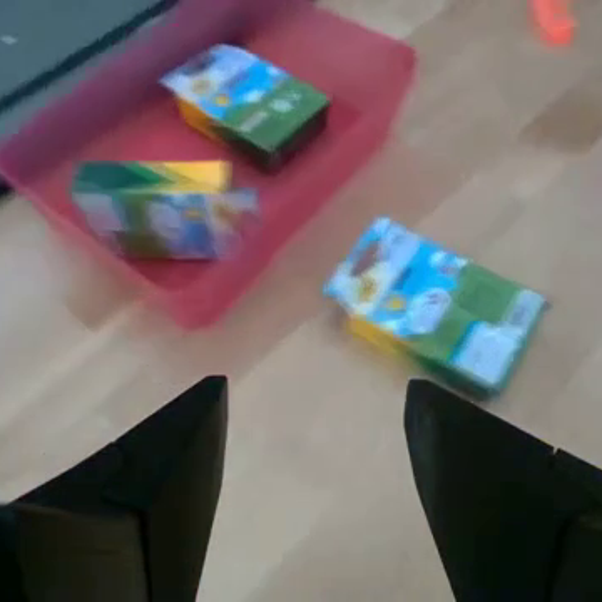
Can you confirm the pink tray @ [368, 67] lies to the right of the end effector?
Yep
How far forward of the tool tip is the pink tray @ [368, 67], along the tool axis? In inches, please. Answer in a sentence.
The pink tray @ [368, 67] lies ahead of the gripper tips, along the gripper axis, by 14.1 in.
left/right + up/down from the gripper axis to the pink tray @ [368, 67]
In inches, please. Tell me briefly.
You'd move 2.7 in right and 3.4 in up.
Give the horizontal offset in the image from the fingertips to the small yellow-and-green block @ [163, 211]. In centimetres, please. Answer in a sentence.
The horizontal offset in the image from the tool tip to the small yellow-and-green block @ [163, 211] is 7.5 cm left.
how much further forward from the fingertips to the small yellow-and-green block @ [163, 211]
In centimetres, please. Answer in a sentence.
Counting only the direction the gripper points, the small yellow-and-green block @ [163, 211] is ahead of the jaw tips by 24.6 cm.
